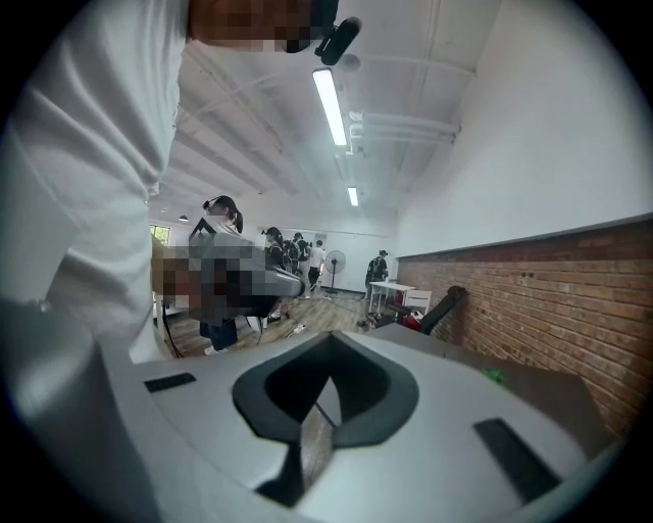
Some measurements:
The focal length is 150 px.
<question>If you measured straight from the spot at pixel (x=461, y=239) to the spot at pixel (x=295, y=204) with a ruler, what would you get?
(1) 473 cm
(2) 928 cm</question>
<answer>1</answer>
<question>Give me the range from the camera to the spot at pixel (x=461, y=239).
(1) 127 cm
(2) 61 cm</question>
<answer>1</answer>
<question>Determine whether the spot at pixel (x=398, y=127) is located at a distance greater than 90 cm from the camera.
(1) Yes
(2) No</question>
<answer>1</answer>
